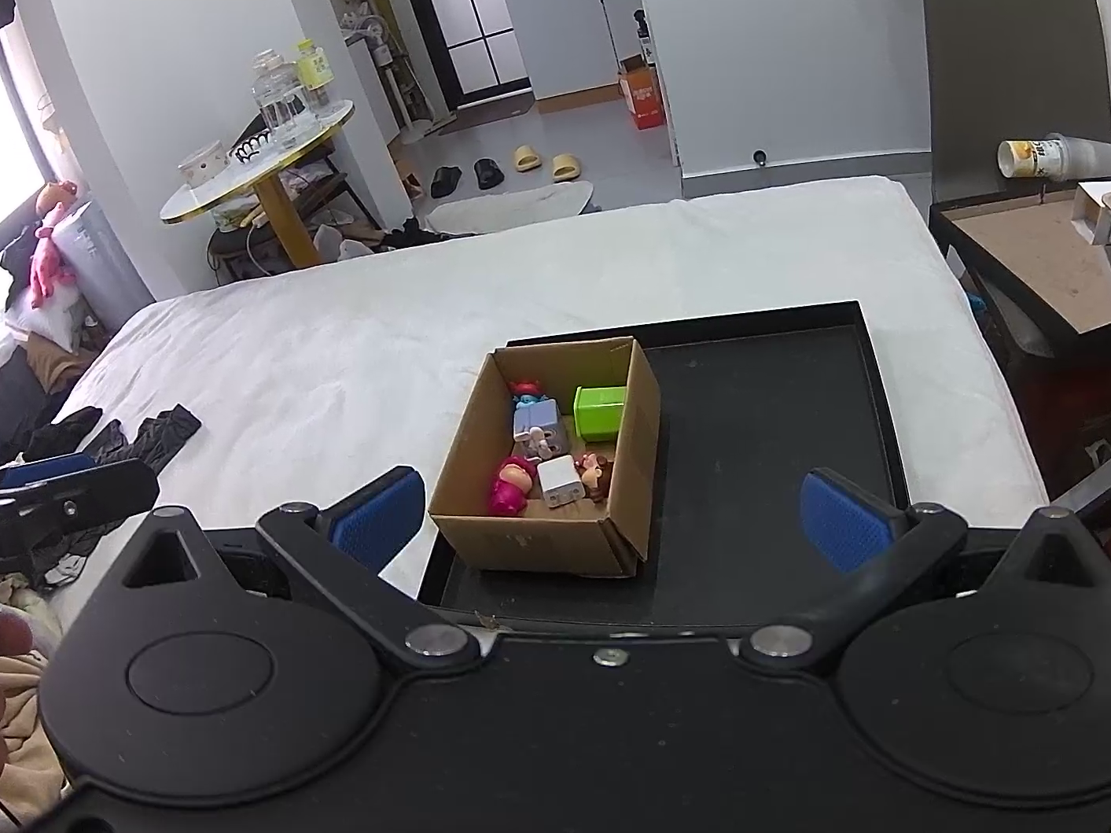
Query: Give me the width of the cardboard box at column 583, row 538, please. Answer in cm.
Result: 18.7 centimeters.
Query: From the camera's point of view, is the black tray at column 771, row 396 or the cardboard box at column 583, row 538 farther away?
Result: The black tray.
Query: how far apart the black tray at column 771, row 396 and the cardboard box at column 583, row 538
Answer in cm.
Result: 27.3 centimeters.
